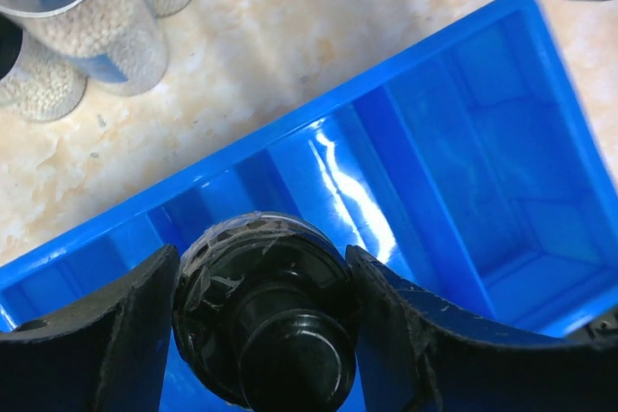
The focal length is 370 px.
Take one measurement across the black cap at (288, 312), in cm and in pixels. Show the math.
Actual span ~ 5.9 cm
Edge pixels: (173, 312), (358, 312)
Apparent span = 358 - 173 = 185 px
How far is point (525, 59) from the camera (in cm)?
22.3
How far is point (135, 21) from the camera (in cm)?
18.5
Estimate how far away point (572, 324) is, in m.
0.226
